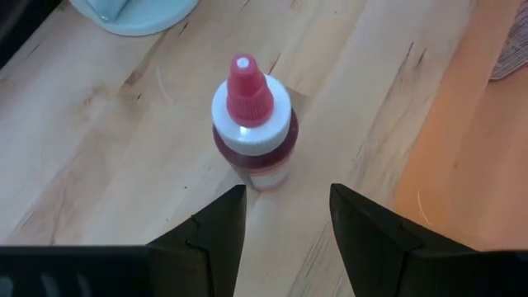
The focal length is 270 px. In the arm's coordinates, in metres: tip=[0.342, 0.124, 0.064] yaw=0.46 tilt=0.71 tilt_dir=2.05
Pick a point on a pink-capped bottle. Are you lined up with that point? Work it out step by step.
Pink-capped bottle: at (252, 124)
Where the gripper would land if it went straight down: (284, 216)
Error right in the picture ≈ -0.014 m
Error up in the picture ≈ 0.018 m
Picture right, in the arm's axes = (cos(yaw), sin(yaw)) = (cos(0.46), sin(0.46)) = (0.896, 0.444)
Picture up, in the arm's axes = (-sin(yaw), cos(yaw)) = (-0.444, 0.896)
Move = error right × picture right + error up × picture up = -0.014 × (0.896, 0.444) + 0.018 × (-0.444, 0.896) = (-0.021, 0.010) m
New position = tip + move = (0.342, 0.124) + (-0.021, 0.010) = (0.321, 0.134) m
Length of the move = √((-0.021)² + 0.010²) = 0.023 m
Lined up (within 0.02 m)? 0.023 ≥ 0.02, so no
